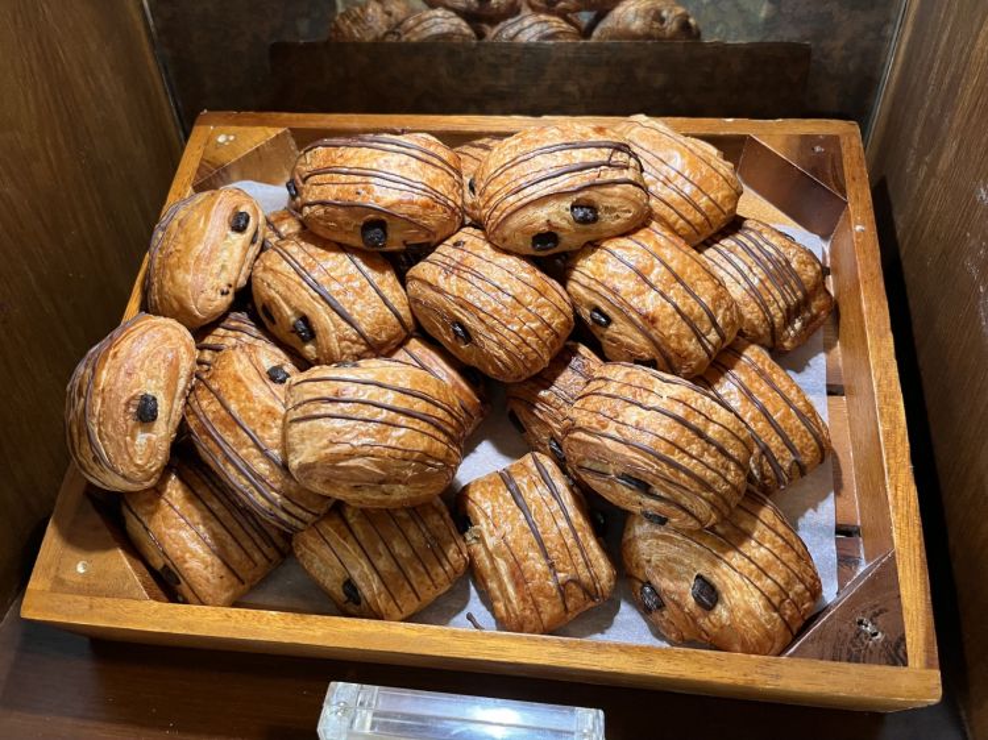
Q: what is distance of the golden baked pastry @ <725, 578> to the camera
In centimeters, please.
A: The golden baked pastry @ <725, 578> sits about 67.0 cm away.
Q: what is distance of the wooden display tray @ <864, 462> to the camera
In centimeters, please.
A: The wooden display tray @ <864, 462> sits about 73.5 cm away.
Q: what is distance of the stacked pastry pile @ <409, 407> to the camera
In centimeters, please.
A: The stacked pastry pile @ <409, 407> sits about 65.5 cm away.
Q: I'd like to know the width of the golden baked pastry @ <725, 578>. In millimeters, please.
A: 78 mm wide.
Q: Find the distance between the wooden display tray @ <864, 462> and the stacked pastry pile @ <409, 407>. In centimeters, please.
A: It comes to 25.7 cm.
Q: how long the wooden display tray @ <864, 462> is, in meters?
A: Probably 0.432 m.
